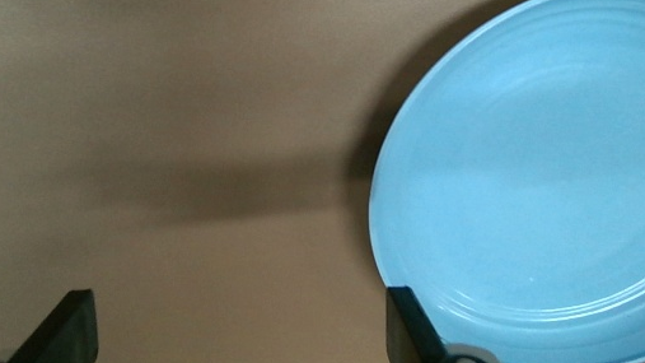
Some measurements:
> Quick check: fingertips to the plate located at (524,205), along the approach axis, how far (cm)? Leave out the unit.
7.8
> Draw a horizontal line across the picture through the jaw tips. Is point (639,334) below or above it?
below
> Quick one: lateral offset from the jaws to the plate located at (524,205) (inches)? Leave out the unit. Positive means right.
5.3
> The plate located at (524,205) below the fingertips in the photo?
no
